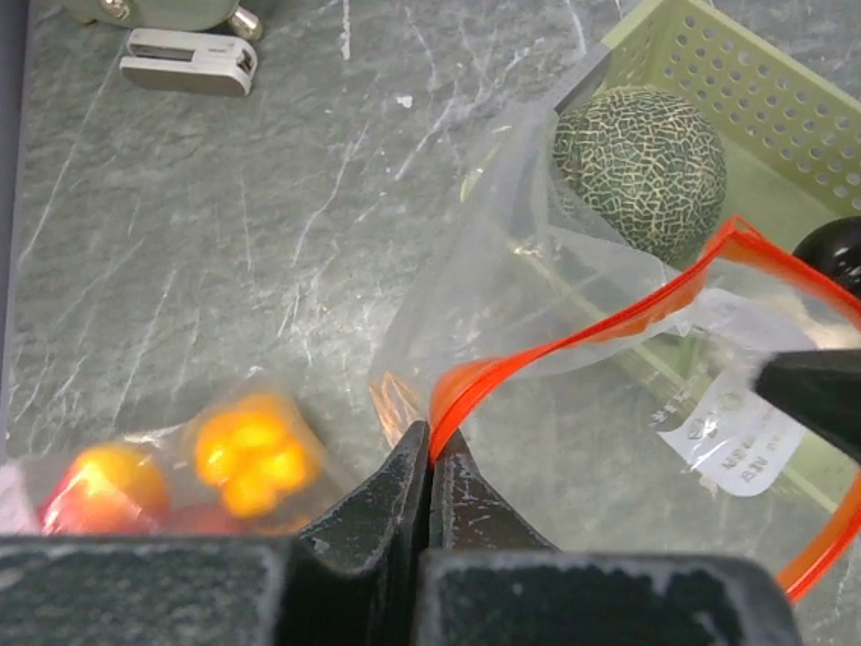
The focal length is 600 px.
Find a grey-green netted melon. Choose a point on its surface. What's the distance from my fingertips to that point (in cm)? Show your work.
Where the fingertips would meet: pixel (468, 440), depth: about 14.9 cm
Grey-green netted melon: pixel (638, 152), depth: about 31.7 cm
Forward = object depth - fingertip depth = 31.7 - 14.9 = 16.8 cm
Right of the fingertips: about 9.3 cm
Down from the fingertips: about -13.3 cm
Total distance = sqrt(forward^2 + right^2 + down^2) = sqrt(16.8^2 + 9.3^2 + (-13.3)^2) = 23.4 cm
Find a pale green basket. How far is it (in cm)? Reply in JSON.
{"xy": [810, 152], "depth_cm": 40.0}
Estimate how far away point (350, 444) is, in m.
0.418
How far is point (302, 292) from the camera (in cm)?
44.5
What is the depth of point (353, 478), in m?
0.413
